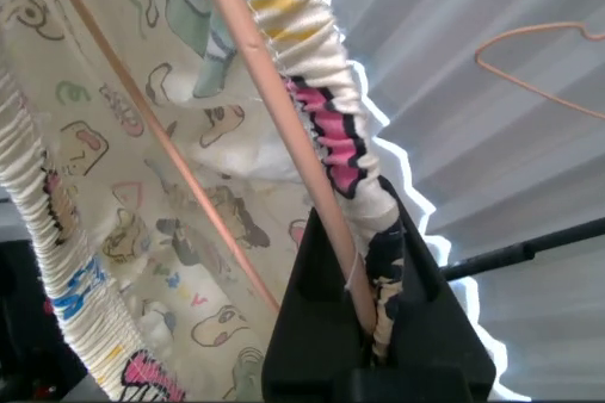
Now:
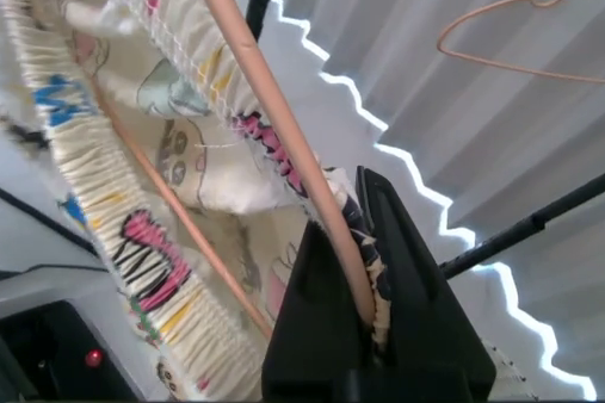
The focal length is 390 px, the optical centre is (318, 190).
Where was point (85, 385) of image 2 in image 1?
[38, 331]
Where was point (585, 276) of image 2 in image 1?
[550, 304]
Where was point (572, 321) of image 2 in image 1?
[528, 345]
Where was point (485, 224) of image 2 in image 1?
[464, 237]
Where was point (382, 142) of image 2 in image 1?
[381, 136]
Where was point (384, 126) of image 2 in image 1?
[386, 121]
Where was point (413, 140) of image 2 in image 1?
[412, 139]
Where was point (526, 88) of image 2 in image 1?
[535, 112]
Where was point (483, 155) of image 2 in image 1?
[478, 169]
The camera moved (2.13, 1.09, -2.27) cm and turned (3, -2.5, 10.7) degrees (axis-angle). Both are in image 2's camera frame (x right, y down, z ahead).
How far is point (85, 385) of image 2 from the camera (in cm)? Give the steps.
In image 1: (38, 331)
Lens distortion: small
With the camera's turn undone = (38, 331) rotated by (-3, 2.5, -10.7) degrees = (89, 398)
Parallax in y = 398 - 385 = 13 px
Pixels from centre = 398 - 190 = 208 px
Depth = (focal length * move down - pixels from centre * move ahead) / parallax = (390 * 1.09 - 208 * (-2.27)) / 13 = (425.1 - (-472.16)) / 13 = 897.26 / 13 = 69.0 cm
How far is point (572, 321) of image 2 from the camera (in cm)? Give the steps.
In image 1: (528, 345)
Lens distortion: small
With the camera's turn undone = (528, 345) rotated by (-3, 2.5, -10.7) degrees = (584, 328)
Parallax in x = 584 - 572 = 12 px
Pixels from centre = 584 - 318 = 266 px
Depth = (focal length * move right - pixels from centre * move ahead) / parallax = (390 * 2.13 - 266 * (-2.27)) / 12 = (830.7 - (-603.82)) / 12 = 1434.52 / 12 = 119.5 cm
